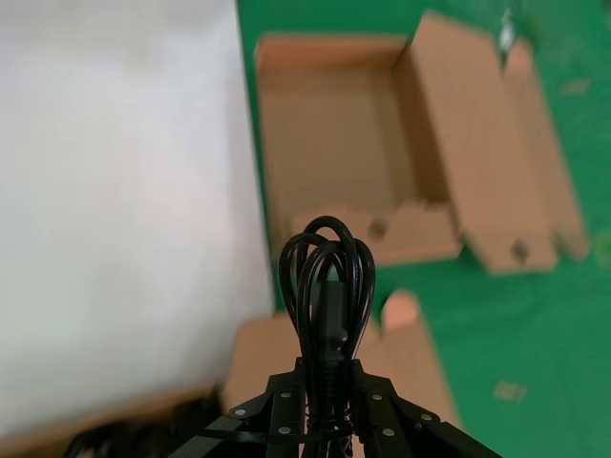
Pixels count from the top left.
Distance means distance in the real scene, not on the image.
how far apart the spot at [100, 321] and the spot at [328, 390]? 27.0 cm.
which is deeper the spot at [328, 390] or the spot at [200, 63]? The spot at [200, 63].
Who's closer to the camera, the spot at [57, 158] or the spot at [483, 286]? The spot at [57, 158].
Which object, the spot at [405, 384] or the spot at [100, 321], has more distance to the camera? The spot at [405, 384].
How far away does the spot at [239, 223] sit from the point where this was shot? 38.0 cm.
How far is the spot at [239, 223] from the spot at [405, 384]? 23.7 cm.
